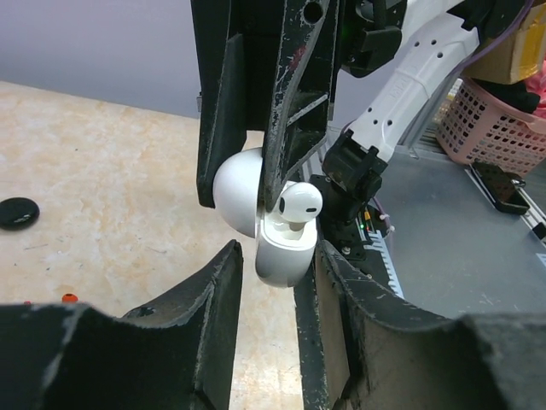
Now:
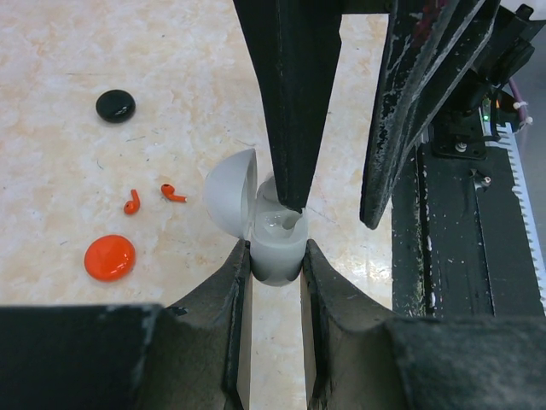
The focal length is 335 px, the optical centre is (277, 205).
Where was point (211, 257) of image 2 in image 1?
hidden
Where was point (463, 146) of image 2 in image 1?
[348, 249]
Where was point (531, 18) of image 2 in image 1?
[377, 155]
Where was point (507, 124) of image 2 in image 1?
[377, 231]
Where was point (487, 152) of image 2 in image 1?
[366, 254]
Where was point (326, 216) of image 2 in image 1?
hidden
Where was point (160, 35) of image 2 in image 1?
[73, 149]
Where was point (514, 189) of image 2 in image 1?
[389, 283]
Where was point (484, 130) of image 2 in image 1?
[361, 236]
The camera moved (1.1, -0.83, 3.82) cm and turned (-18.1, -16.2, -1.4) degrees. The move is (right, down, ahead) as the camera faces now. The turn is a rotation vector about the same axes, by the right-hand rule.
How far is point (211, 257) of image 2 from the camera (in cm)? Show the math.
Same point in image 1: hidden, so can't triangulate
Depth by eye: about 36.2 cm
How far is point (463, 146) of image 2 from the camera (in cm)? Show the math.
Same point in image 1: (348, 249)
Lens distortion: small
Corrected for the turn = (348, 249) rotated by (18.1, 16.2, 1.4) degrees = (458, 144)
Parallax in x = 458 - 463 = -5 px, too small to triangulate
Depth by eye: about 42.8 cm
